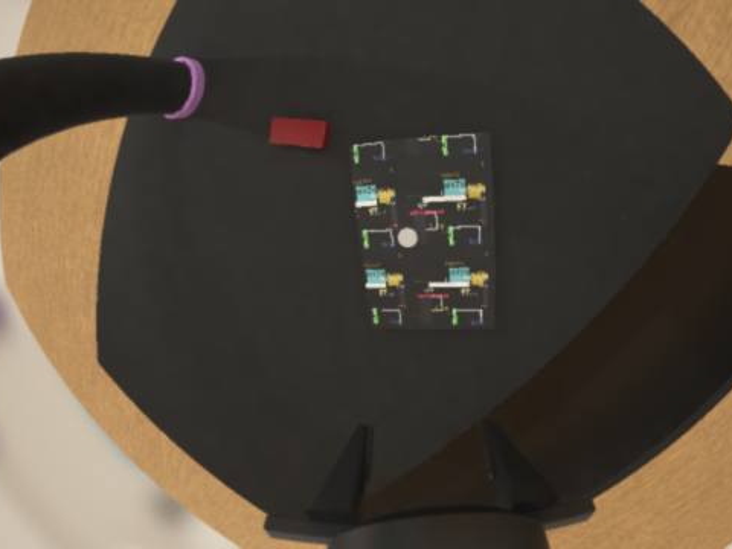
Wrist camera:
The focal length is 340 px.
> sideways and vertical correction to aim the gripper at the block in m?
left by 0.117; up by 0.109
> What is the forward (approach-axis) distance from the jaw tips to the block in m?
0.291
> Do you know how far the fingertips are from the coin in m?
0.259
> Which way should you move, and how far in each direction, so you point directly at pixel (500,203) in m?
right by 0.098; up by 0.035
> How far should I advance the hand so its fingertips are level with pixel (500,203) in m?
0.251
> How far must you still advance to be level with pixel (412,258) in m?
0.258
